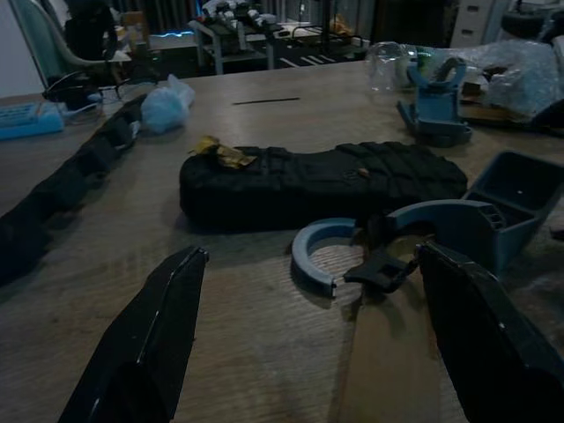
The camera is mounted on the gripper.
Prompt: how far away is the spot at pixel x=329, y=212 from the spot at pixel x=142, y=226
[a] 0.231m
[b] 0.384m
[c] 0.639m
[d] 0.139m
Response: d

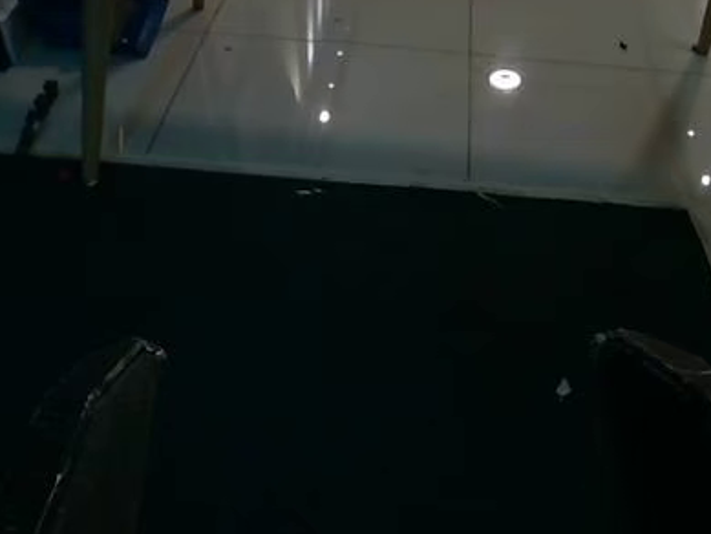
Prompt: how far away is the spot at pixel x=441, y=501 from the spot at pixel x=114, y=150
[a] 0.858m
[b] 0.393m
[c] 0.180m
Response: a

